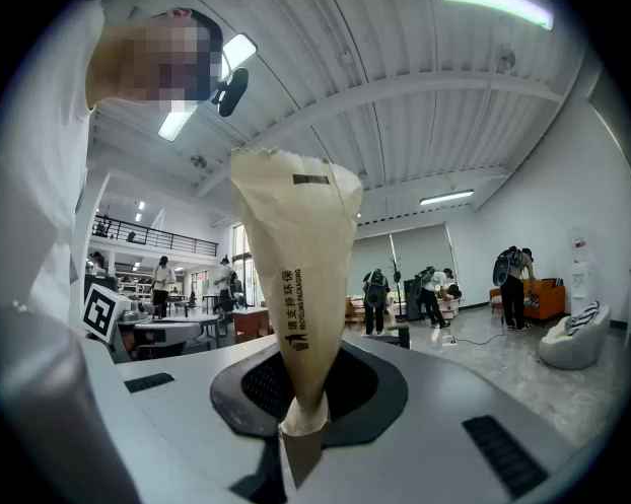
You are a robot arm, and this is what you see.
Need depth of pixel (395, 158) from the camera. (in m) Just the number.
2.05
Please report the distance between the lens and pixel (396, 143). (in m) Just the number.
1.76
Looking at this photo, is pixel (393, 125) or pixel (407, 222) farther from where the picture was taken?
pixel (407, 222)
